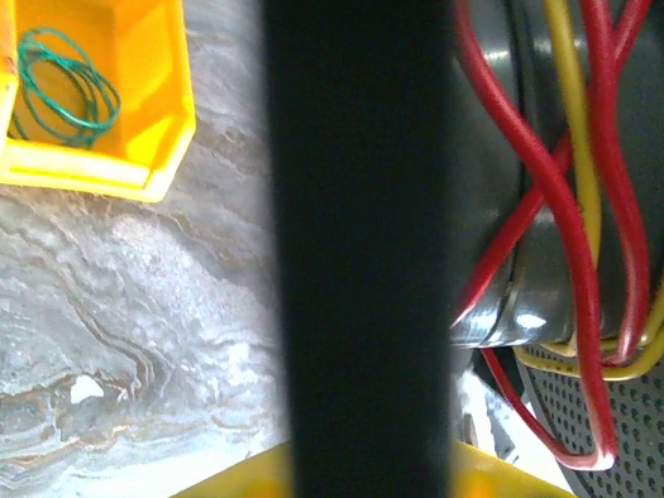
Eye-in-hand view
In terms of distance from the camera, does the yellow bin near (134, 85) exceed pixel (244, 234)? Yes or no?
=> no
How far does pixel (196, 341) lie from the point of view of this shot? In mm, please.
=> 414 millimeters, roughly.
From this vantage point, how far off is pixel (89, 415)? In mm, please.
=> 340 millimeters.
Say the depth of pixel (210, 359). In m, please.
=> It's 0.421 meters away.
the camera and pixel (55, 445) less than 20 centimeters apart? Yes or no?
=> no
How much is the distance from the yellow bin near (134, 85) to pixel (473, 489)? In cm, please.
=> 40.3 centimeters or so.
